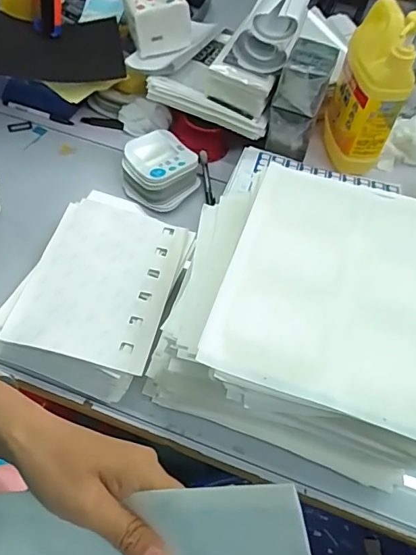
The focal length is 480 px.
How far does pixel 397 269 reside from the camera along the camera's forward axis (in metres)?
0.472

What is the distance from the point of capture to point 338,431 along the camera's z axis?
1.491 feet

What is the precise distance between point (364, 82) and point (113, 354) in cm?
52.7

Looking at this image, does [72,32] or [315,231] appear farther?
[72,32]

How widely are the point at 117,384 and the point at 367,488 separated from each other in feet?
0.963

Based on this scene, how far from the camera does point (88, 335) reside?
52.9 centimetres

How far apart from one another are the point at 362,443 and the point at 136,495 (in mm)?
270

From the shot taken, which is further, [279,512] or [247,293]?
[247,293]

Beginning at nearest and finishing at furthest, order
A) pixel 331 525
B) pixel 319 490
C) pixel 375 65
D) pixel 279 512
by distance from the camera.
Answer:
pixel 279 512
pixel 319 490
pixel 375 65
pixel 331 525

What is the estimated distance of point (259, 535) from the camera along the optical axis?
243 millimetres

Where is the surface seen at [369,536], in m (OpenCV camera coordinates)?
(0.240, 0.387, 0.704)

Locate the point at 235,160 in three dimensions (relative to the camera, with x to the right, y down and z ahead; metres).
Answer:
(0.042, -0.182, 0.766)

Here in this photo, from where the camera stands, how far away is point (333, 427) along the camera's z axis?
44.3 cm

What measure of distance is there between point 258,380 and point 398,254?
0.196 meters

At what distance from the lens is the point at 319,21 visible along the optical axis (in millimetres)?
876

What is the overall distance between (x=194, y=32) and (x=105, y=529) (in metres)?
0.699

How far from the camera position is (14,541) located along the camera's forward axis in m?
0.287

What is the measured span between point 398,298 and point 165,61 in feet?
1.644

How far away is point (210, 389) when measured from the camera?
0.473 metres

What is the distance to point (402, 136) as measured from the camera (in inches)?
32.10

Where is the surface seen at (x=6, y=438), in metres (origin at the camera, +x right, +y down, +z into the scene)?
(-0.122, 0.097, 0.279)

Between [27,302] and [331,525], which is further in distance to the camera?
[331,525]

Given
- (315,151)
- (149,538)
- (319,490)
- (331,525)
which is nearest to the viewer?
(149,538)
